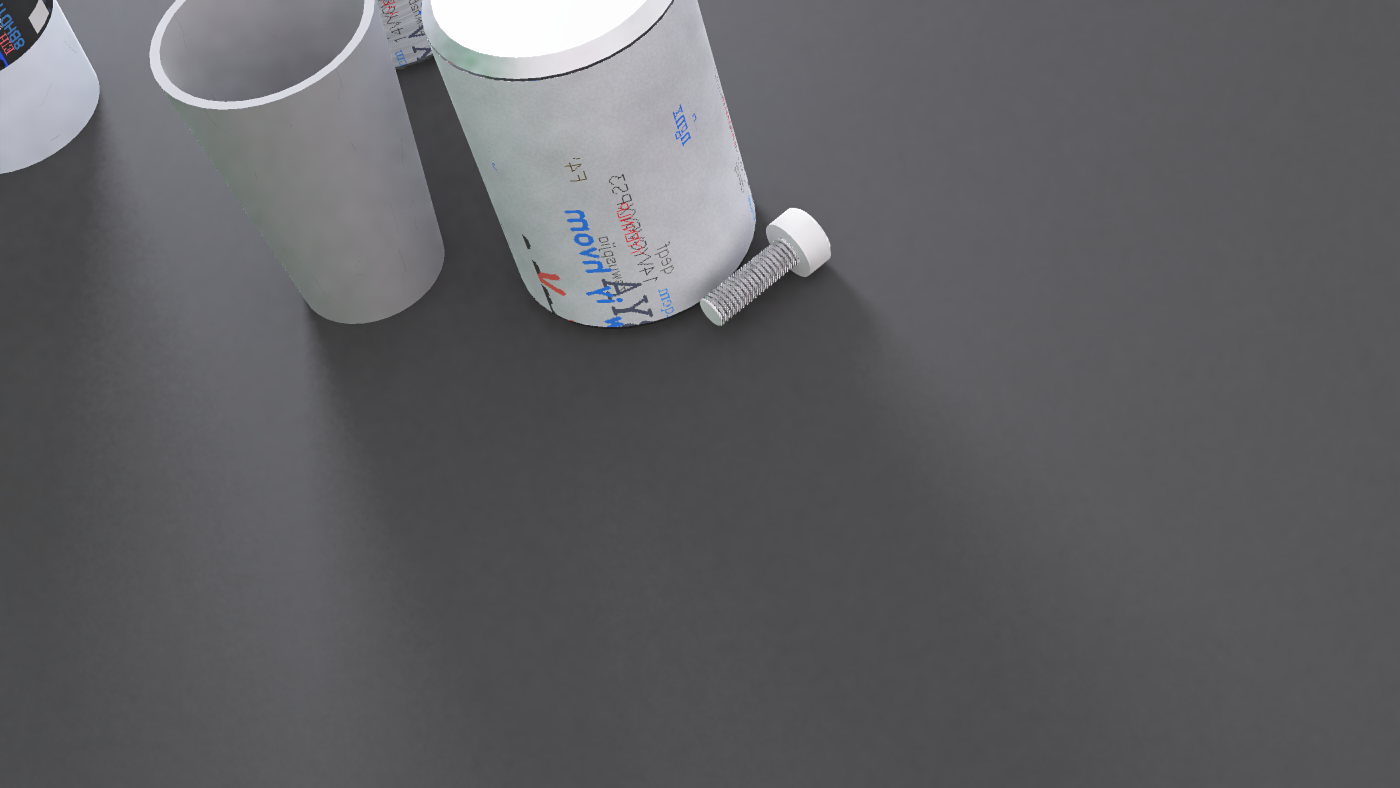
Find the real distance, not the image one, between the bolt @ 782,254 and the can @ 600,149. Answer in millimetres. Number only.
76
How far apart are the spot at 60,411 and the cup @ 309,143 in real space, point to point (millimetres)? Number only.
136
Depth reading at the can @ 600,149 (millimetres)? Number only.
674
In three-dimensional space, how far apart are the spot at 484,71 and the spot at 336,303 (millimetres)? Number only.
123
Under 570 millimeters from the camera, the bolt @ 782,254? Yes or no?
No
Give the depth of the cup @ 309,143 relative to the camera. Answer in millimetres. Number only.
692
